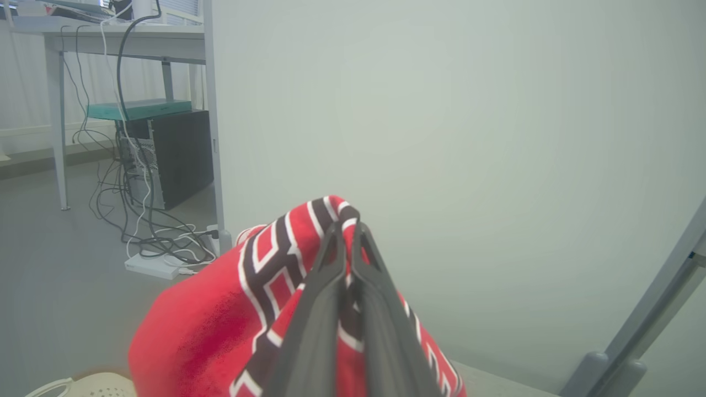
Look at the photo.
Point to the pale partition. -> 441,110
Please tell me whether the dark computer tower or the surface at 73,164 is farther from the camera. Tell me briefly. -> That's the surface at 73,164.
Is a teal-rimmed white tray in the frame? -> nope
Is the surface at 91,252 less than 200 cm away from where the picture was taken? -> yep
